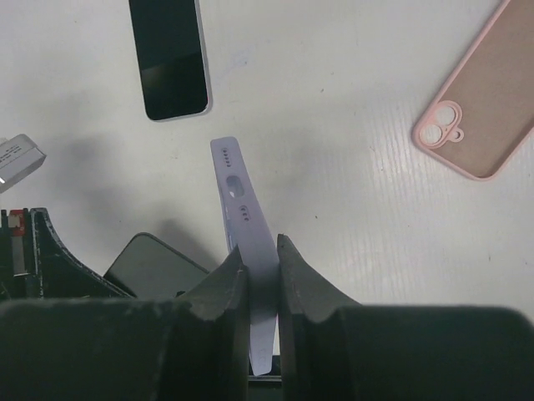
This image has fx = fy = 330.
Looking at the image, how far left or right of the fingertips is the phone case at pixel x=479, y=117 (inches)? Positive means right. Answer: +6.8
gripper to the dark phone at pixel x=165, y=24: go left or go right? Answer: left
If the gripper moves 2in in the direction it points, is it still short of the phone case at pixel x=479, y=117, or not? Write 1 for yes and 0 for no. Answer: 1
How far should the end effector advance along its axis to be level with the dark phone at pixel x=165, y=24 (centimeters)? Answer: 25.1
